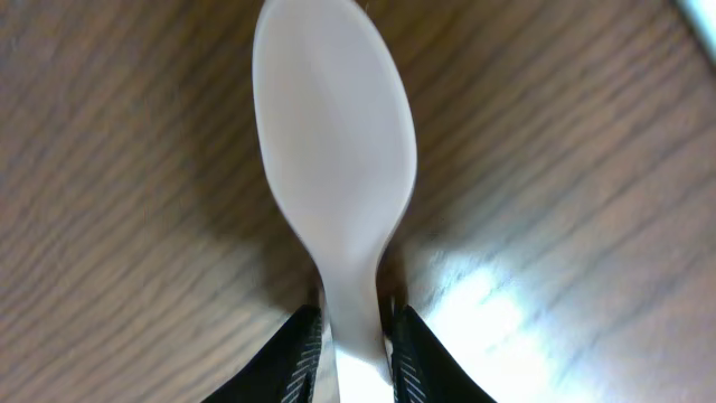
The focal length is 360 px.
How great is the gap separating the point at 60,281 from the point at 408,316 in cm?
9.5

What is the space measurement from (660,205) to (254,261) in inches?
3.77

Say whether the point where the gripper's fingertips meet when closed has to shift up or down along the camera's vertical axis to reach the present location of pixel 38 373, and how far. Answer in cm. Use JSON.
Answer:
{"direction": "down", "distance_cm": 1.9}

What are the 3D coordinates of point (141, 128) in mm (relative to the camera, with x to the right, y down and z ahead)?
(-49, -16, 83)

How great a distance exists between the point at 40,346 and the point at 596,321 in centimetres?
15.7

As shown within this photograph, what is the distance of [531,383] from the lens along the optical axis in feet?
0.325

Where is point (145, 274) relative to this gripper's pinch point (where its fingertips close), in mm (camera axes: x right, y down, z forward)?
(-56, -15, 2)

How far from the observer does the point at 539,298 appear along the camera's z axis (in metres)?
0.090

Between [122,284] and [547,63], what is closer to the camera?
[547,63]

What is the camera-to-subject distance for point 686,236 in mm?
82

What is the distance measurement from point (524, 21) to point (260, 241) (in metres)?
0.075

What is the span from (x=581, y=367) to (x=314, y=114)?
3.76 inches

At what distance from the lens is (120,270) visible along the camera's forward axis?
0.317ft

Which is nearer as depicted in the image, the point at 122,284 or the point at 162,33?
the point at 162,33

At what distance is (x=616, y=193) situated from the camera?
80mm

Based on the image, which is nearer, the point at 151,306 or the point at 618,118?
the point at 618,118

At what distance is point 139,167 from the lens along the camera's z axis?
0.086 metres

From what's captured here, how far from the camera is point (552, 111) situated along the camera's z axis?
0.075 metres

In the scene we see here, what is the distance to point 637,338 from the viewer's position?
3.63 inches

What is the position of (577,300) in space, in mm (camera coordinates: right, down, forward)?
(56, 25, 90)

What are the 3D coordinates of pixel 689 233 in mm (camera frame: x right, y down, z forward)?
(76, 8, 82)

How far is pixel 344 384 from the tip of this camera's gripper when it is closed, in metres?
0.018

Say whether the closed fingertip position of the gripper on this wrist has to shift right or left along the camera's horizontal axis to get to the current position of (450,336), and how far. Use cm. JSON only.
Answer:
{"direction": "right", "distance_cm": 2.6}

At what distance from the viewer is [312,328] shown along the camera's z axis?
0.082 metres
